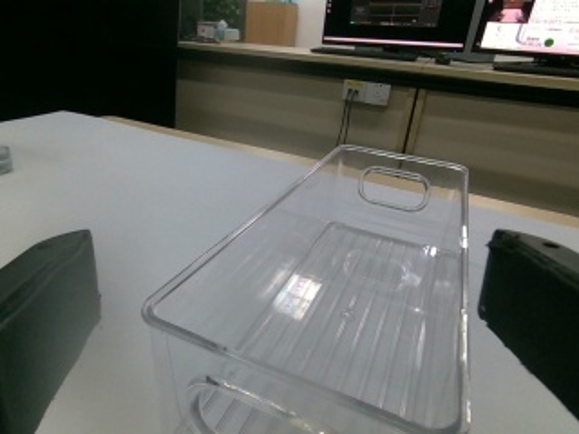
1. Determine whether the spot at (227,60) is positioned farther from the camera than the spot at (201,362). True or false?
true
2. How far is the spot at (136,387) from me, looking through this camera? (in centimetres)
18.6 centimeters
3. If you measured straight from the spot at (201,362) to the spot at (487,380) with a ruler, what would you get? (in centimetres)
16.6 centimeters
